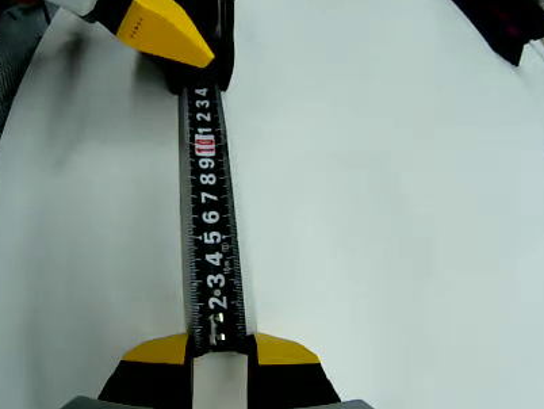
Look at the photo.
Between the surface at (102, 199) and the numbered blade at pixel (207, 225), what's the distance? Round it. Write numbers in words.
Seven centimetres
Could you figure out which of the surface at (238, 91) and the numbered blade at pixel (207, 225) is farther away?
The surface at (238, 91)
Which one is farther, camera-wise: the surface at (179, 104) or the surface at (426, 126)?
The surface at (426, 126)
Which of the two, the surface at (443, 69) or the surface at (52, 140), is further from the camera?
The surface at (443, 69)
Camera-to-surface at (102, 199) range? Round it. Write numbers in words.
Fourteen centimetres
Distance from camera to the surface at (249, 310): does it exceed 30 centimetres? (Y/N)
N
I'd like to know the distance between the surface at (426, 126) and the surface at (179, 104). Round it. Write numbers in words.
Eighteen centimetres
